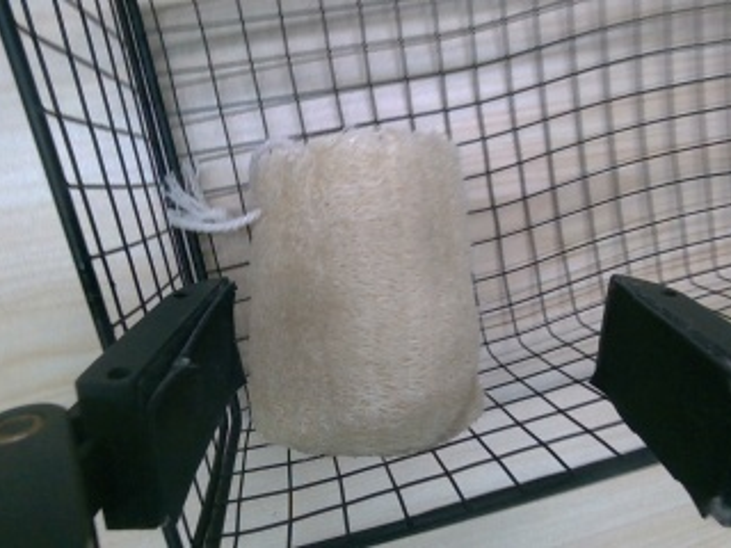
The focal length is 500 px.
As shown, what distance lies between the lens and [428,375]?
4.68 inches

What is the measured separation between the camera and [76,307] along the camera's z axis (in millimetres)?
167

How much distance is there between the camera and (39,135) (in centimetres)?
8.4

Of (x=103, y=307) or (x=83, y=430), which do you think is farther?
(x=103, y=307)

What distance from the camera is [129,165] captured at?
0.535 ft

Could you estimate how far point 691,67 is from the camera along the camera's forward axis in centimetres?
19.0

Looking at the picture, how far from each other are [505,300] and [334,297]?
0.098m

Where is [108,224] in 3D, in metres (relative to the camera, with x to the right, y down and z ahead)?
(-0.086, -0.016, 0.165)

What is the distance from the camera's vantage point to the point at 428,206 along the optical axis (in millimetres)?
122

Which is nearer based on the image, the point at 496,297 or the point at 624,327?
the point at 624,327

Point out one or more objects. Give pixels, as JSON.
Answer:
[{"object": "black wire-mesh rectangular basket", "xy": [684, 147]}]

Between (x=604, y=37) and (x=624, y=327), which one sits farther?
(x=604, y=37)

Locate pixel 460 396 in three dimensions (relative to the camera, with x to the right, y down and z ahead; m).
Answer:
(0.024, 0.031, 0.125)

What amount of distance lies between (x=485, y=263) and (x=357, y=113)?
73 millimetres

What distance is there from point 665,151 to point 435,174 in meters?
0.126

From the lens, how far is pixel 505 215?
0.188 metres

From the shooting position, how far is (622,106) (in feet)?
0.619

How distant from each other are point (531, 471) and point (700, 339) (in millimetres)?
156
